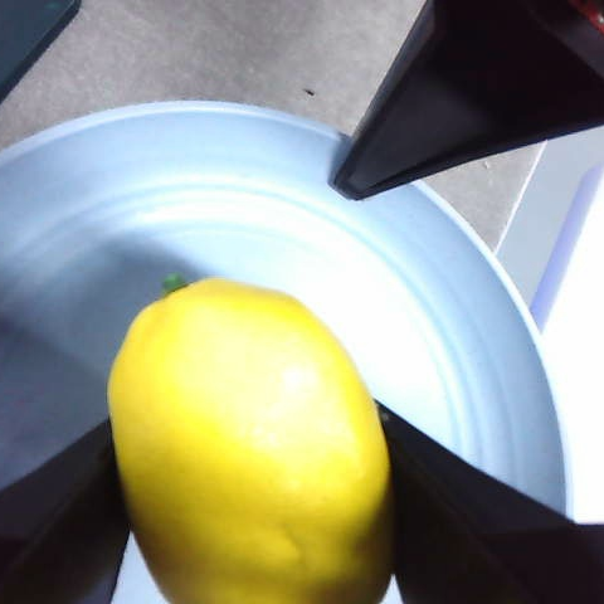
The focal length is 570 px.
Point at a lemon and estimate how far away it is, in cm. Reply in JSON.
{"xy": [249, 441], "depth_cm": 8.8}
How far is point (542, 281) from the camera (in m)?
0.307
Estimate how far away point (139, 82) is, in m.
0.297
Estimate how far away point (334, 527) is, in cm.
8.9
